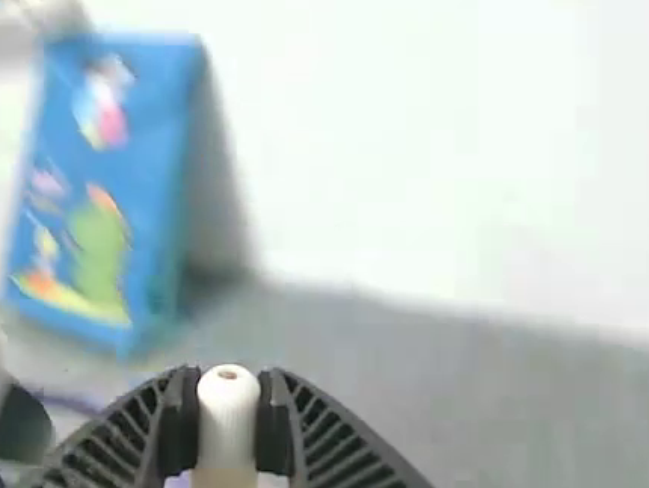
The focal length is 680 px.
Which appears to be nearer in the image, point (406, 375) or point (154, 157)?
point (406, 375)

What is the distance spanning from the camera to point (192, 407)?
118 millimetres

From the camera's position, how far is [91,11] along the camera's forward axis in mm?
621

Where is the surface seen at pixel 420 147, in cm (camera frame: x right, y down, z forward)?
(7.2, -7.2, 51.8)

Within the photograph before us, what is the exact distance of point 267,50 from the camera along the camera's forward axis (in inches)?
21.52

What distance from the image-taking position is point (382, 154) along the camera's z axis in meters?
0.537

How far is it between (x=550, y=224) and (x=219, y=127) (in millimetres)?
290

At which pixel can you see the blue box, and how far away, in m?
(118, 191), 0.585 m

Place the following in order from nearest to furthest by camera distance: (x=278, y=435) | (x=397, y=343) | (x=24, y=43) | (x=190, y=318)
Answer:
(x=278, y=435) → (x=397, y=343) → (x=190, y=318) → (x=24, y=43)

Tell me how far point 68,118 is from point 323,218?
10.22 inches

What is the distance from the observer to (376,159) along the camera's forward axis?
0.541 m

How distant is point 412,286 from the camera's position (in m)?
0.574

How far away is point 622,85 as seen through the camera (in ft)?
1.429

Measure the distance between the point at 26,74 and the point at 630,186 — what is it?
0.574 metres

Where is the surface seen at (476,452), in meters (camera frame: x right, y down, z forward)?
(0.092, 0.127, 0.421)

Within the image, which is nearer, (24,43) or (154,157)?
(154,157)

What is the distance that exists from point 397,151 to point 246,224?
0.177m

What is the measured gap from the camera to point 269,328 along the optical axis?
570 millimetres
